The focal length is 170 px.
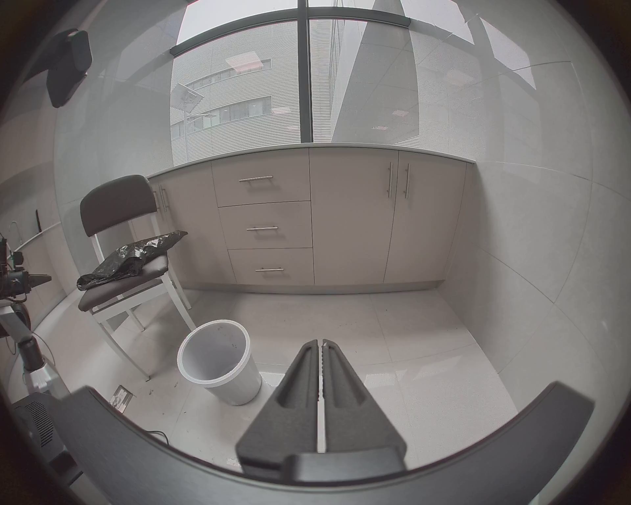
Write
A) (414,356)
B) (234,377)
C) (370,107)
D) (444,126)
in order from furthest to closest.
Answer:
(370,107), (444,126), (414,356), (234,377)

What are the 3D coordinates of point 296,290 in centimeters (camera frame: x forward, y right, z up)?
(99.8, -11.3, -22.6)

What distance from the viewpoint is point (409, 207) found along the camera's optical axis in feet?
2.269

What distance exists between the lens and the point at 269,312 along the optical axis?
0.883m

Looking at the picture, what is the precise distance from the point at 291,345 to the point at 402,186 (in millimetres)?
840

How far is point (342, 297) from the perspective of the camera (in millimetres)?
971

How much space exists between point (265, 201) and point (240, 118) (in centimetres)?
79.3

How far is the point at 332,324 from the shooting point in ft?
2.609

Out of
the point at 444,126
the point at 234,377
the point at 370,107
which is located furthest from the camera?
the point at 370,107

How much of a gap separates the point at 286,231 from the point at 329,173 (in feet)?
1.041

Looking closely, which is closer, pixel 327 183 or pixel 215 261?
pixel 327 183

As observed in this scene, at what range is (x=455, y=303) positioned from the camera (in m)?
0.760

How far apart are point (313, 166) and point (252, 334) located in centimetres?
80.5

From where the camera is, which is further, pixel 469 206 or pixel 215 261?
pixel 215 261

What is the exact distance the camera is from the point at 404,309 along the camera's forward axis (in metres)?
0.846

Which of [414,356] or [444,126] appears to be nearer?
[414,356]

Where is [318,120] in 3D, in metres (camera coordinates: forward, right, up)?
(0.930, 0.016, 0.842)

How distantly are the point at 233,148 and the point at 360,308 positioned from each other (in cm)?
134.5

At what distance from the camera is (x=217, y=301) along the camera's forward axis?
3.113ft

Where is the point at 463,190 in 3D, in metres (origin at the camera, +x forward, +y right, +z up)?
(0.629, 0.709, 0.295)

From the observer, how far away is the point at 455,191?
63.6 centimetres

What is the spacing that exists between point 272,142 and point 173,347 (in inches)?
52.39

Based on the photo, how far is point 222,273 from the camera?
2.956 ft
